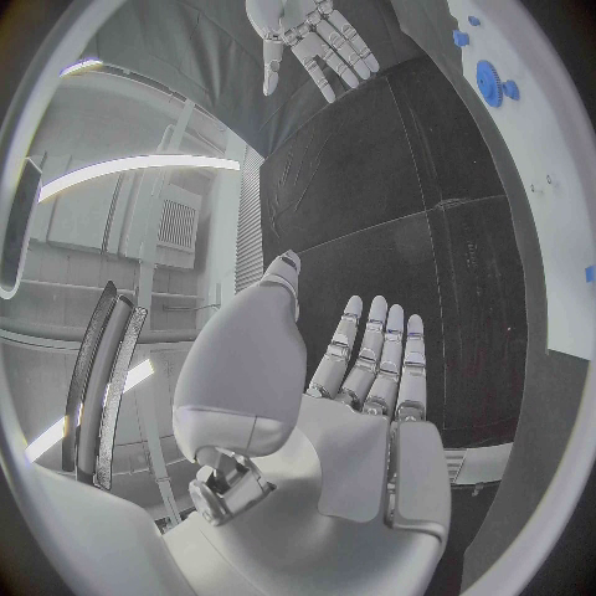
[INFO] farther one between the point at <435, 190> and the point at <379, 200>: The point at <379, 200>.
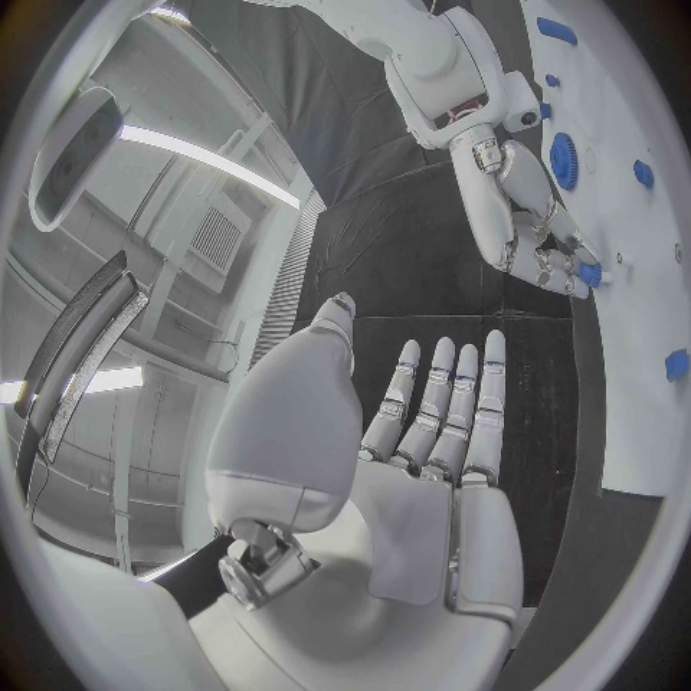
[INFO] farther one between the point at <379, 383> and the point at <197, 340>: The point at <197, 340>.
